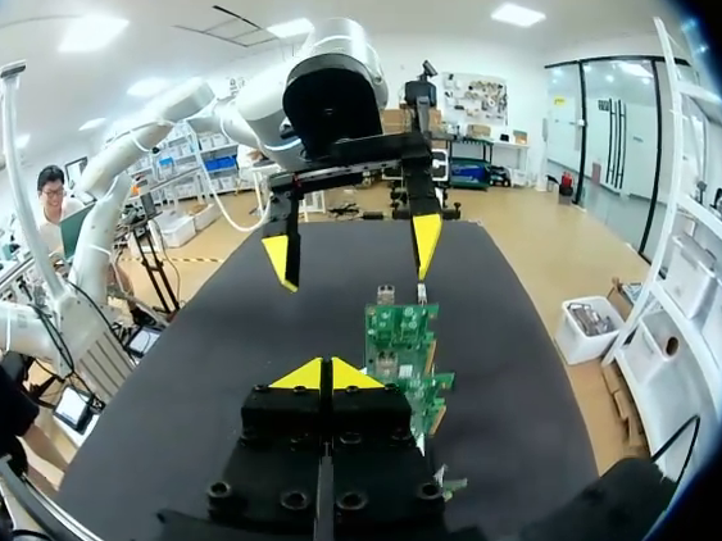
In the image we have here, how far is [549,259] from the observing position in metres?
1.886

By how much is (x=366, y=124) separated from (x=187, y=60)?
15.820 feet

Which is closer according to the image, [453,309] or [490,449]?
[490,449]

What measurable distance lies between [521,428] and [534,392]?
58mm

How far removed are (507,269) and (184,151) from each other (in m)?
5.315

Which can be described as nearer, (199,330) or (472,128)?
(199,330)

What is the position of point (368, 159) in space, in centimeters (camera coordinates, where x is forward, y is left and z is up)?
(20.1, -0.7, 8.7)

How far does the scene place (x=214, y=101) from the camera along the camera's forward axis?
19.14 inches

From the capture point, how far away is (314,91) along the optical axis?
15.4 centimetres

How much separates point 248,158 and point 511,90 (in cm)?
396.5

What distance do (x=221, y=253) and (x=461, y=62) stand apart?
4.181 metres

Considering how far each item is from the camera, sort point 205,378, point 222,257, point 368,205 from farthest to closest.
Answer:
point 368,205 → point 222,257 → point 205,378

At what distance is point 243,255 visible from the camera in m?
0.646

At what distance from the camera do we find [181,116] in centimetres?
47.7

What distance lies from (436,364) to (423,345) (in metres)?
0.112

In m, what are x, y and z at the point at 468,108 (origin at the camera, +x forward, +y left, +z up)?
(3.349, -1.691, 2.429)

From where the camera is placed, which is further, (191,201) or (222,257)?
(191,201)

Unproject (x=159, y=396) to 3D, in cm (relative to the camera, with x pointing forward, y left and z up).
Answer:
(28.4, 28.9, -19.0)

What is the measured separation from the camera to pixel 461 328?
39.5 centimetres

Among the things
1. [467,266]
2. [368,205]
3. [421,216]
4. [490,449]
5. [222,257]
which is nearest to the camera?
[421,216]

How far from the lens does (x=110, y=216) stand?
518mm

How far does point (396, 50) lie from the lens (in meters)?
3.019

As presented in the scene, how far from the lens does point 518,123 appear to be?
3300 mm
